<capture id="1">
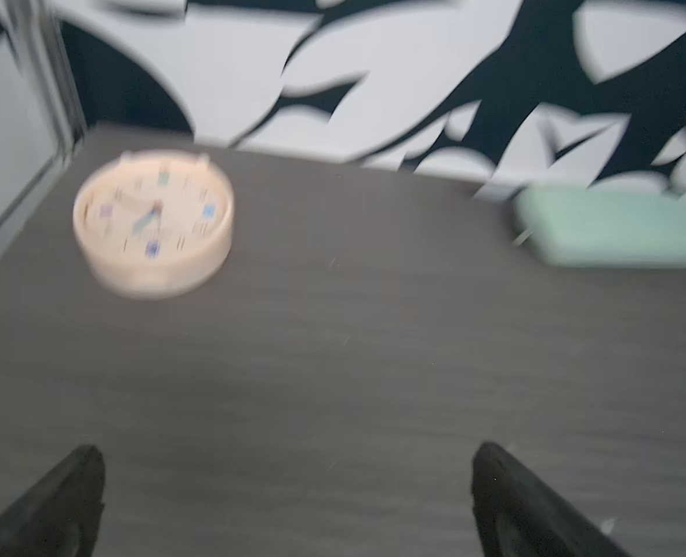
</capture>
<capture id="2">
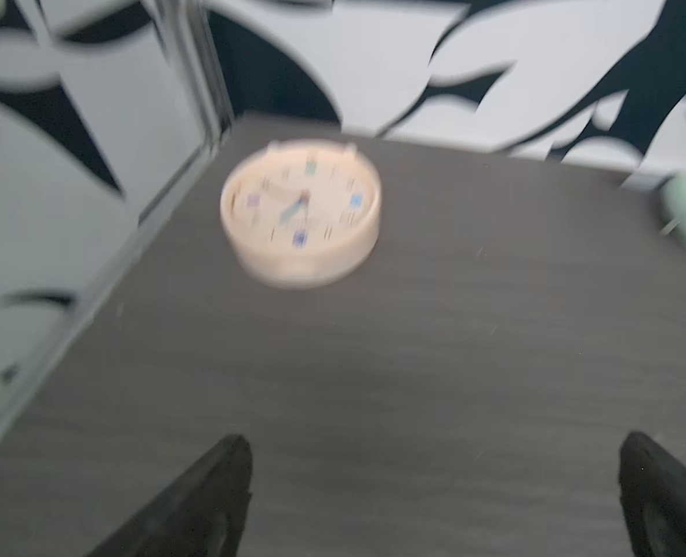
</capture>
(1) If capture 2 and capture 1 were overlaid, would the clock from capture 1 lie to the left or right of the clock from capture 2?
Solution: left
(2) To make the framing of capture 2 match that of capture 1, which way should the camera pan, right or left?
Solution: right
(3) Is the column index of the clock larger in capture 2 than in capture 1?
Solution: yes
